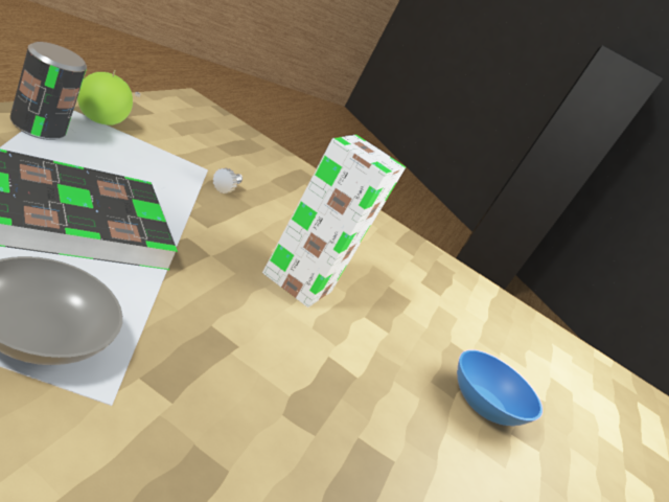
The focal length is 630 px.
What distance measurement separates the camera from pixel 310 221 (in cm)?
77.3

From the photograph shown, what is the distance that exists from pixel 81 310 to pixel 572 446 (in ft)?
2.093

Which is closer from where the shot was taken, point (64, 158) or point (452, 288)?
point (64, 158)

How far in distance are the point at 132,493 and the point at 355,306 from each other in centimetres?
45.2

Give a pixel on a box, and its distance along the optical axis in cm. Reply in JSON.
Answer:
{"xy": [332, 218], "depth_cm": 75.9}

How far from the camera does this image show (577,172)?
277.4 centimetres

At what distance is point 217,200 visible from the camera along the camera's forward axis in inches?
36.75

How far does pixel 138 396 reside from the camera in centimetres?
54.5

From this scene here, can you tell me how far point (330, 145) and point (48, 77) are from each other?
37.6 centimetres

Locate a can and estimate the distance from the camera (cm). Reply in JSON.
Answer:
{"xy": [47, 91], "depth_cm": 79.4}

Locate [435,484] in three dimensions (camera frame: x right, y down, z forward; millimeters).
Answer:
(102, 237, 640)

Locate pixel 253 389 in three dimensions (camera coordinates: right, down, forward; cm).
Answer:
(-8.1, 13.9, 62.5)

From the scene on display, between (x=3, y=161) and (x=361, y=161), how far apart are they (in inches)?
15.96

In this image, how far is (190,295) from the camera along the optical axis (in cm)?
70.4

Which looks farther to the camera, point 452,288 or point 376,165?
point 452,288

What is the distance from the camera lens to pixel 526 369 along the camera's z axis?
3.140ft

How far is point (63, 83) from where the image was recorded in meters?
0.796

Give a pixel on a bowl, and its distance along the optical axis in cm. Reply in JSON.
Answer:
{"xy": [41, 310], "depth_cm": 56.6}

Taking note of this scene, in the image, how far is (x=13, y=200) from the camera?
0.641 m

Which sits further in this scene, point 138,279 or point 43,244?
point 138,279
